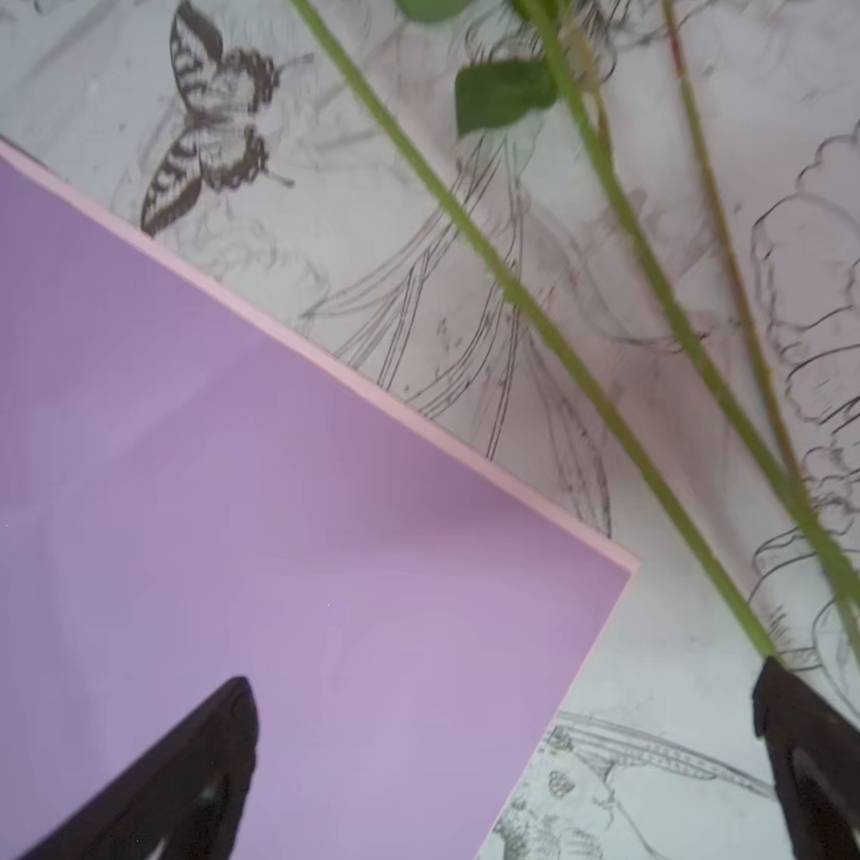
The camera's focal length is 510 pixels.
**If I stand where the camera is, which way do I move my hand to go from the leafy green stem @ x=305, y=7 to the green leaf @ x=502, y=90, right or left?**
right

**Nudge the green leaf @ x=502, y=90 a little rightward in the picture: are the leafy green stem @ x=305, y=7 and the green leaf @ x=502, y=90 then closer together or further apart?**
further apart

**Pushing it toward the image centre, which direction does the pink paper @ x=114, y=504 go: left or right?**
right

